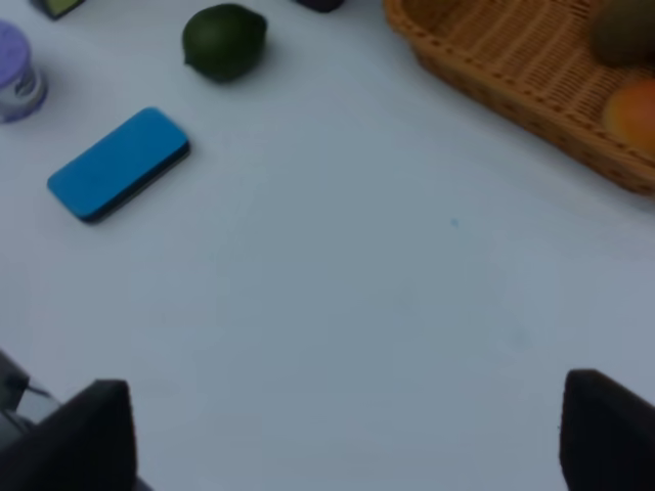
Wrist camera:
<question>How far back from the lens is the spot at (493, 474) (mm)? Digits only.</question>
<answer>422</answer>
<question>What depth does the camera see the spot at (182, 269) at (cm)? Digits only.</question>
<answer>47.6</answer>
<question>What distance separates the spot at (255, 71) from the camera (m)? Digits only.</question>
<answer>0.566</answer>
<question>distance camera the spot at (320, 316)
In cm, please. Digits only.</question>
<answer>46.5</answer>
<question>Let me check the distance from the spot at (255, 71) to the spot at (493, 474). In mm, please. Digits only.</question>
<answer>390</answer>
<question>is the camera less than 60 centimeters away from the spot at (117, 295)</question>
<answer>Yep.</answer>
